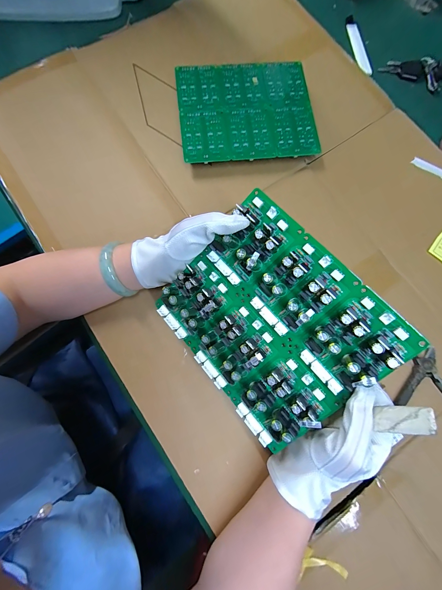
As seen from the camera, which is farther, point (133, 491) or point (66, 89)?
point (66, 89)

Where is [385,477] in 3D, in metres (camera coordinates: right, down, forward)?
(0.210, 0.232, 0.304)

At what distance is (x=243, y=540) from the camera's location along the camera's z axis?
0.249 metres

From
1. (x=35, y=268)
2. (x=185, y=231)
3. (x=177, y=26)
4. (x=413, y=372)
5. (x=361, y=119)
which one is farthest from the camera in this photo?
(x=177, y=26)

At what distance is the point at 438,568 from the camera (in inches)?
11.42

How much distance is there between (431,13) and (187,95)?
1.772ft

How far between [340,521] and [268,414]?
184 mm

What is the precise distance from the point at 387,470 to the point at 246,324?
0.274 meters

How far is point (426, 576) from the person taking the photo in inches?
11.33

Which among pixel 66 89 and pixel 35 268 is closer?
pixel 35 268

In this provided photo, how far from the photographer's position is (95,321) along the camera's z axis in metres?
0.330

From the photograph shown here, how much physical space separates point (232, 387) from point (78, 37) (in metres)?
0.693

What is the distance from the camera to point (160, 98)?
0.493m

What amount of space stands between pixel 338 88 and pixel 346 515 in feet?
2.118

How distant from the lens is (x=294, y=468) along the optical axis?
0.232m

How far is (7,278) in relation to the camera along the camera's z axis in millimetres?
284

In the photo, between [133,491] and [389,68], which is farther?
[389,68]

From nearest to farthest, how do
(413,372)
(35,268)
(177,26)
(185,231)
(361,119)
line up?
1. (185,231)
2. (35,268)
3. (413,372)
4. (361,119)
5. (177,26)

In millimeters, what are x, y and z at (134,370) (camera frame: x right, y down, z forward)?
(-121, 106, 333)

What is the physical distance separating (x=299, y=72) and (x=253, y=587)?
673 millimetres

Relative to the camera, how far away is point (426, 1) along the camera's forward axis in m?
0.468

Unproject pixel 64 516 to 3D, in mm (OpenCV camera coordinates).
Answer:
(-136, 193, 208)

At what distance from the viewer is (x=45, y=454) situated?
26.5cm
